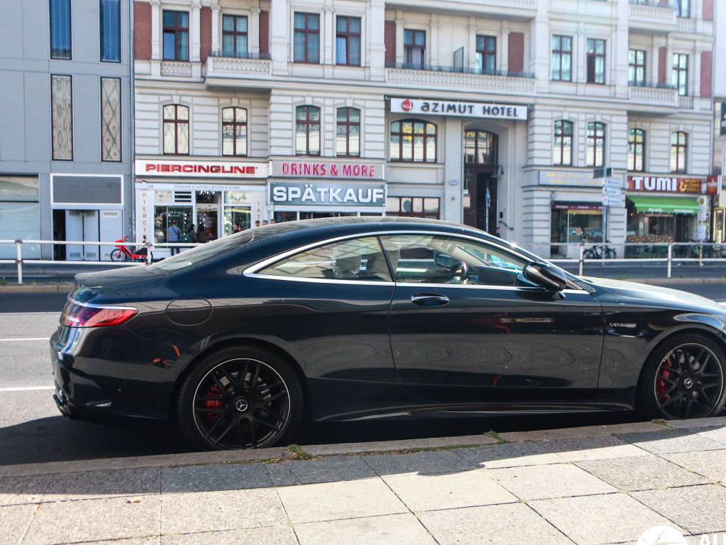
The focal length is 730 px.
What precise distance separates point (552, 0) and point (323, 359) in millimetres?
33947

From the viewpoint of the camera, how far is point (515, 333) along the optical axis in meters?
4.73

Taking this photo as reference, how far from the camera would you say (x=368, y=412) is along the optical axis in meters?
4.55

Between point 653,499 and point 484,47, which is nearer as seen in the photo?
point 653,499

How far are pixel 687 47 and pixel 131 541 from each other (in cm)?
4088

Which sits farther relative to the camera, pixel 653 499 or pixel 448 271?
pixel 448 271

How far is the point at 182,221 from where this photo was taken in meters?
31.4

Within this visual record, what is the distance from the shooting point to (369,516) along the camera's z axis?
10.8ft

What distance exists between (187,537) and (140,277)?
6.21 ft

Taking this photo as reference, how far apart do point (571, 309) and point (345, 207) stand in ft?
89.2

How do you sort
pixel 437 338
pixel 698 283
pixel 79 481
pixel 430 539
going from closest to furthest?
pixel 430 539, pixel 79 481, pixel 437 338, pixel 698 283

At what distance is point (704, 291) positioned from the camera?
1776 centimetres

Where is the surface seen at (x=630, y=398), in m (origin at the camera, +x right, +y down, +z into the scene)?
(1.86, 0.87, 5.00)

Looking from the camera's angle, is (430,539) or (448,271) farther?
(448,271)

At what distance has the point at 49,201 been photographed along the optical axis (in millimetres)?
31243

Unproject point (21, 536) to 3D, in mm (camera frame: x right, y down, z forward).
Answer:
(-1395, 1082, 3063)

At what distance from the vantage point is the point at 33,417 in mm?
5586

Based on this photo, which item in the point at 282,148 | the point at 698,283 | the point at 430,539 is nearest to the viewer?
the point at 430,539

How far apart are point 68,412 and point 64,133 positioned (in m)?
30.0

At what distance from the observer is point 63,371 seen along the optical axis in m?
4.34

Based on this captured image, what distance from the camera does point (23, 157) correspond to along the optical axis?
102 ft

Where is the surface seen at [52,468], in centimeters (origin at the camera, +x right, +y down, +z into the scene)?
(-162, 103, 391)

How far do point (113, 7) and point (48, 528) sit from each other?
107 ft
